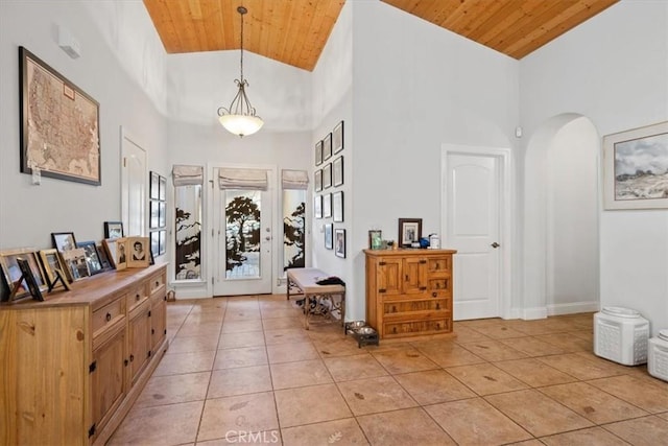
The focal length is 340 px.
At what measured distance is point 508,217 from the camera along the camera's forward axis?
449cm

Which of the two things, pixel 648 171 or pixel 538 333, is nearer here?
pixel 648 171

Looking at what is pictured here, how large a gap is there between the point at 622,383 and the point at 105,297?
374cm

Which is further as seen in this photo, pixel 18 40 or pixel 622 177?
pixel 622 177

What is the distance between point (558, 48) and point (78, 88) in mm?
4858

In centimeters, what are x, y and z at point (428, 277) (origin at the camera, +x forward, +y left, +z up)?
(377, -103, -59)

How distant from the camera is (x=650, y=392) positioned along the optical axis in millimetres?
2574

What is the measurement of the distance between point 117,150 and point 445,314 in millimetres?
3827

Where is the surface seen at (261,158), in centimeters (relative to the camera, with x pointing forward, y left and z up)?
(591, 124, 111)

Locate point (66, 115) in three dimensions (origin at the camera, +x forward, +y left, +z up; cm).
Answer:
(243, 189, 76)

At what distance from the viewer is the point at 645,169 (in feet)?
10.2

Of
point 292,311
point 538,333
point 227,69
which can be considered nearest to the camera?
point 538,333

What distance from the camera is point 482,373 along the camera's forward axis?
290 centimetres

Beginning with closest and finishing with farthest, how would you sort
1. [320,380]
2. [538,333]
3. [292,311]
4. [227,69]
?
[320,380], [538,333], [292,311], [227,69]

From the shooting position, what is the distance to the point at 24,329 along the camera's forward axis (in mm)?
1678

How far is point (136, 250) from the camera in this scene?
3.10 m

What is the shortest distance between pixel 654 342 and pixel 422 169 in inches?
103

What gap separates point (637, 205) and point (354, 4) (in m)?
3.51

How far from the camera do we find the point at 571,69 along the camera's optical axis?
385 centimetres

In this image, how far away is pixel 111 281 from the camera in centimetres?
232

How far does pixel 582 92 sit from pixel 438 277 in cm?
252

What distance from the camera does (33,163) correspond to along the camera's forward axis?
2.10 m

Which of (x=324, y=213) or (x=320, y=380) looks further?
(x=324, y=213)
